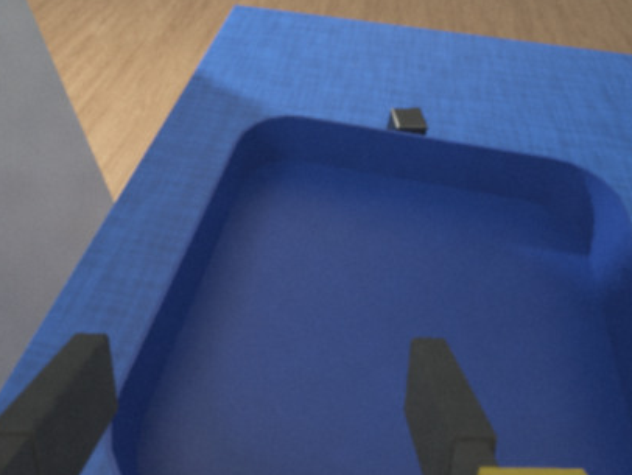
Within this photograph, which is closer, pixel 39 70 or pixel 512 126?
pixel 512 126

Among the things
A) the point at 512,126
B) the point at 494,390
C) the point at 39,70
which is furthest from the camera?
the point at 39,70

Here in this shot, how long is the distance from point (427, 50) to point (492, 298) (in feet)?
1.026

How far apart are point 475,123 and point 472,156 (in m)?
0.102

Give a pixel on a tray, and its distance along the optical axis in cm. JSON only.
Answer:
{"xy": [341, 304], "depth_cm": 28.4}

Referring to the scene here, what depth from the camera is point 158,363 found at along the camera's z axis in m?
0.241

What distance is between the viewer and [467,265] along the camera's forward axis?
30.9 centimetres

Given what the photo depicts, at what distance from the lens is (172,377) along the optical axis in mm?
250

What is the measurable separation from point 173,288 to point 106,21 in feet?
6.652

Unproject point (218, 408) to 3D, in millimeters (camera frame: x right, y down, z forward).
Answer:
(-52, 92, 242)

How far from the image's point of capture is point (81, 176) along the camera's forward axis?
77.3 cm

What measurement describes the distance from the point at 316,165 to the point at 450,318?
15.8 centimetres

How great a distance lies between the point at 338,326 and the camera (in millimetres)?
275

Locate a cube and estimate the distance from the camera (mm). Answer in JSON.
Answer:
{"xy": [407, 120], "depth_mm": 366}

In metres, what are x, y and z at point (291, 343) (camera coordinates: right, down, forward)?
(-0.014, 0.063, 0.266)

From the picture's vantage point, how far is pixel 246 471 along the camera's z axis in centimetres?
22.5

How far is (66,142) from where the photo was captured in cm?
71.3

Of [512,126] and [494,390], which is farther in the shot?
[512,126]

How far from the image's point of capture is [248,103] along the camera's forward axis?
41.0 centimetres
